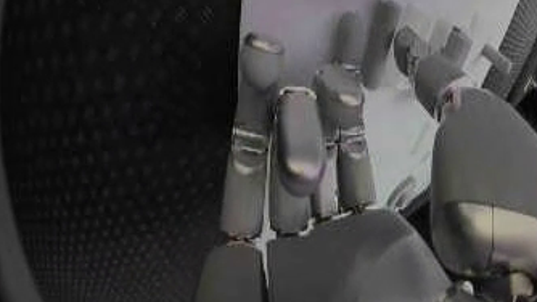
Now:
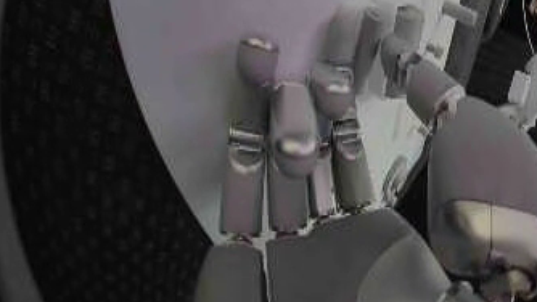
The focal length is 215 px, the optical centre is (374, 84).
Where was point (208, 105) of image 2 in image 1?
[303, 15]
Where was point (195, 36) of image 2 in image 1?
out of view
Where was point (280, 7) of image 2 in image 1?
out of view
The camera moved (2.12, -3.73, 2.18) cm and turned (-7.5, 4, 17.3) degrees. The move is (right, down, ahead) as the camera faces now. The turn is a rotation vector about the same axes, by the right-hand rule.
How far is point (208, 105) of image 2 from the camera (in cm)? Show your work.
Match in image 1: (303, 15)
Lens distortion: too large to triangulate
Depth ≈ 8.1 cm
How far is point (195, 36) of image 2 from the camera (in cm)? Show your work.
Match in image 1: out of view, so can't triangulate
Depth ≈ 6.8 cm
